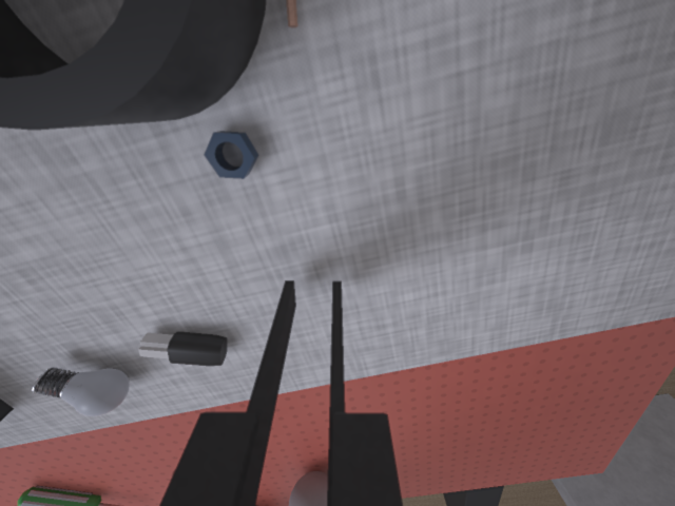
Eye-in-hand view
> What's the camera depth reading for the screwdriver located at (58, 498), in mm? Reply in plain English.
From the lens, the screwdriver located at (58, 498) is about 224 mm away.
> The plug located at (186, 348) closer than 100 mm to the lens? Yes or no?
No.
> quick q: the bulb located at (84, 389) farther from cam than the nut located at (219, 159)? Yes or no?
Yes.
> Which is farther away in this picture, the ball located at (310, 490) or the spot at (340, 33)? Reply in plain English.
When the ball located at (310, 490) and the spot at (340, 33) are compared by camera distance, the farther is the ball located at (310, 490).
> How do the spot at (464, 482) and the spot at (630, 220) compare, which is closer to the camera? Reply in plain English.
Of the spot at (464, 482) and the spot at (630, 220), nearest the camera position is the spot at (630, 220).
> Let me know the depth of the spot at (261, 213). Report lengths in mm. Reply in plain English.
The estimated depth of the spot at (261, 213) from the camera is 118 mm.
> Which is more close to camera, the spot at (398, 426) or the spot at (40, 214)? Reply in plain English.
In the comparison between the spot at (398, 426) and the spot at (40, 214), the closer to the camera is the spot at (40, 214).
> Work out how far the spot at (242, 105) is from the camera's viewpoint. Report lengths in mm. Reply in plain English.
The distance from the camera to the spot at (242, 105) is 98 mm.
